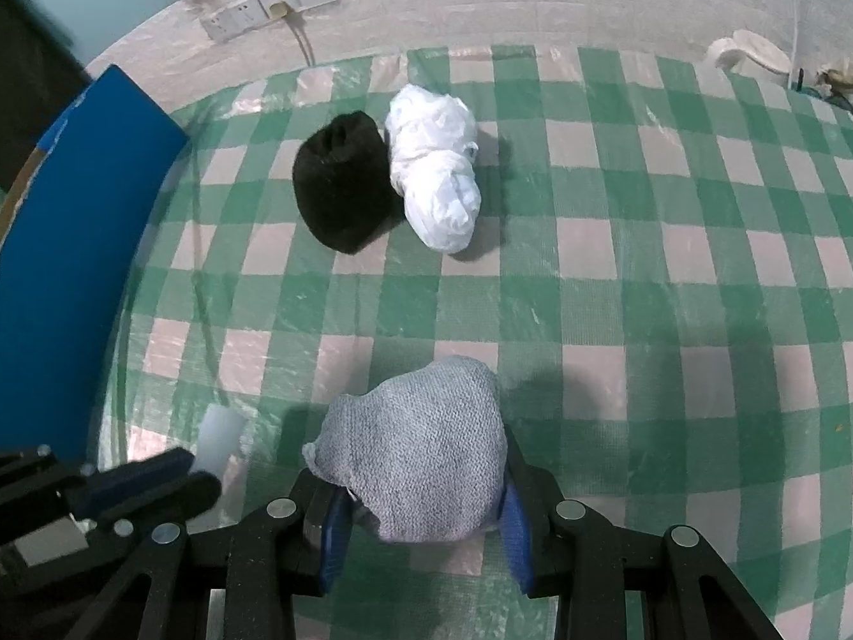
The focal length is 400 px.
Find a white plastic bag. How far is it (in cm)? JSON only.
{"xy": [432, 132], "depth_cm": 16.9}
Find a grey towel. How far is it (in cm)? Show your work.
Position in the image: (418, 448)
Edge pixels: (346, 487), (503, 430)
Span in the image = sqrt((503 - 346)^2 + (487 - 430)^2) = 167 px
Physical span: about 3.8 cm
Distance from the camera = focal length * physical span / span in the image = 400 * 3.8 / 167 = 9.1 cm
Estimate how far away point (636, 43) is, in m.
0.531
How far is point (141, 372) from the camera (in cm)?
19.9
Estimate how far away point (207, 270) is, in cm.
21.7
